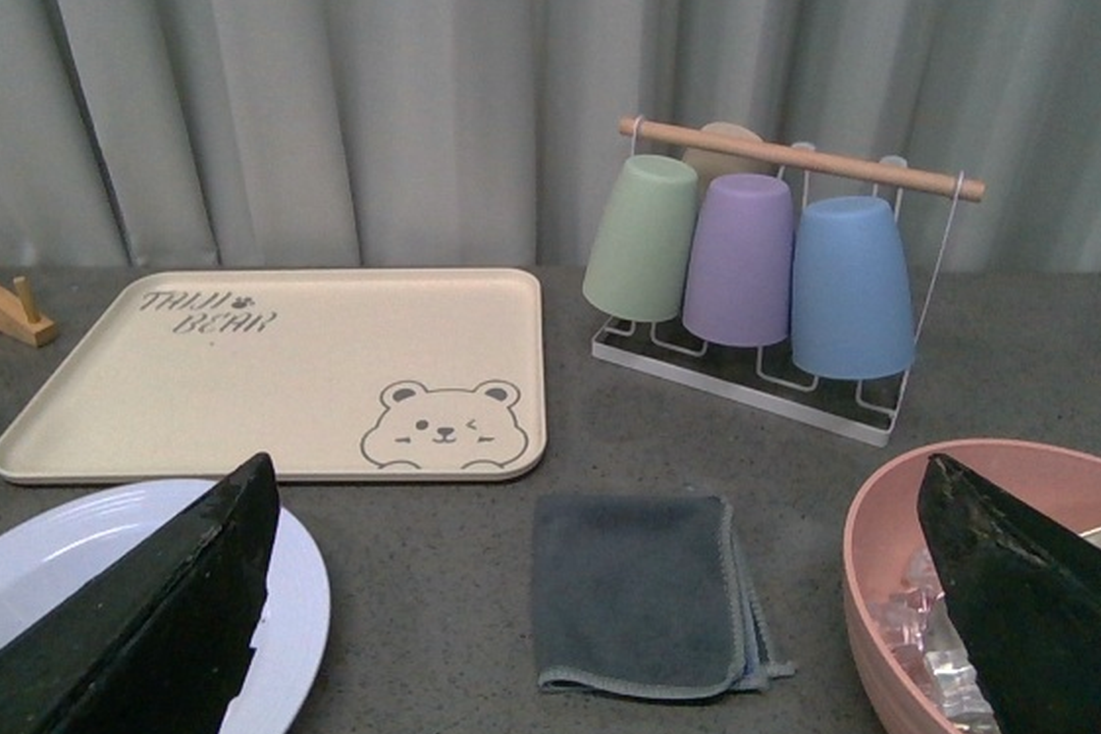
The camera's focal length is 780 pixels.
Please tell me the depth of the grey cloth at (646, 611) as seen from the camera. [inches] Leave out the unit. 16.6
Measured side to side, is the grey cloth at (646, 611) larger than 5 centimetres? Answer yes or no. yes
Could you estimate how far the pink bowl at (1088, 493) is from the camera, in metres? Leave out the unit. 0.394
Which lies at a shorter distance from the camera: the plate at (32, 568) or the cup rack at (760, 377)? plate
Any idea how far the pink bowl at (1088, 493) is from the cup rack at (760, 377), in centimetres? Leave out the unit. 23.5
